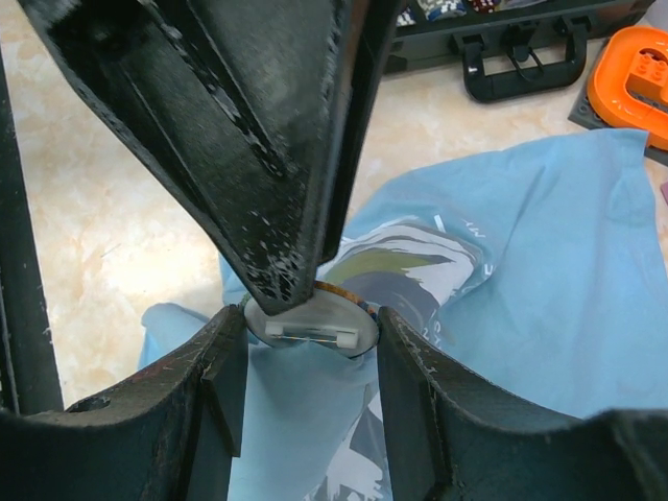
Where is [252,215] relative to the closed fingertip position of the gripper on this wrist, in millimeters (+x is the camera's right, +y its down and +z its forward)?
(-12, -30, -43)

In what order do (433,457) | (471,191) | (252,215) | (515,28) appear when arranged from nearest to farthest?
(433,457) → (252,215) → (471,191) → (515,28)

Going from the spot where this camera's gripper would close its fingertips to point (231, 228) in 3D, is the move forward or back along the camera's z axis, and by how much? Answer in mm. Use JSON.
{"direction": "back", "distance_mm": 41}

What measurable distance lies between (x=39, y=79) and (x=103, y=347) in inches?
11.50

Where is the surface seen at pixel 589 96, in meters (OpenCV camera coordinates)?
(0.265, -0.160, 0.471)

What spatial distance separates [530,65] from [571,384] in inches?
12.86

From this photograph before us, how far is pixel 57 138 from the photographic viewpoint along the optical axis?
1.391ft

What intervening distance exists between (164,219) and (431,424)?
0.369 meters

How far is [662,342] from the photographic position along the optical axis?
38.2cm

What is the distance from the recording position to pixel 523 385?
0.354 m

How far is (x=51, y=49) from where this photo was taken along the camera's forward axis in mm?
87

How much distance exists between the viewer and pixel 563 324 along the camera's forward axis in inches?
14.93

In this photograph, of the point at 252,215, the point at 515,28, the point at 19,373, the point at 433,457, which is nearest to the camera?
the point at 433,457

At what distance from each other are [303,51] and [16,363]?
0.379 meters

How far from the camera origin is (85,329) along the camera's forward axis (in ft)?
1.172

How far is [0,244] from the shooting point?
0.385 metres

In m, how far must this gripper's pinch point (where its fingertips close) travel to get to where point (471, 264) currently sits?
0.185

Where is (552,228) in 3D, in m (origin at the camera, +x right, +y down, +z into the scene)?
(0.199, -0.020, 0.413)

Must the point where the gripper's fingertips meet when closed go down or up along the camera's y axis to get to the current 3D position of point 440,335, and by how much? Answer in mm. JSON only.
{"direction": "down", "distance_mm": 49}

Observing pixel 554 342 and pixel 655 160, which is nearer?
pixel 554 342

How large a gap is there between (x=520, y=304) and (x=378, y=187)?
16.2cm

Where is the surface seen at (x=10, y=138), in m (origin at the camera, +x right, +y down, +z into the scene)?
(-0.311, -0.108, 0.425)

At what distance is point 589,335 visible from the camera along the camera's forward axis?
377 mm

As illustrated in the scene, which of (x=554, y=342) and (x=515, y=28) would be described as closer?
(x=554, y=342)

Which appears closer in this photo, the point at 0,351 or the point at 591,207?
the point at 0,351

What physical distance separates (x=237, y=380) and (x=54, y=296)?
0.322m

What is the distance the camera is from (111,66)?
0.308 feet
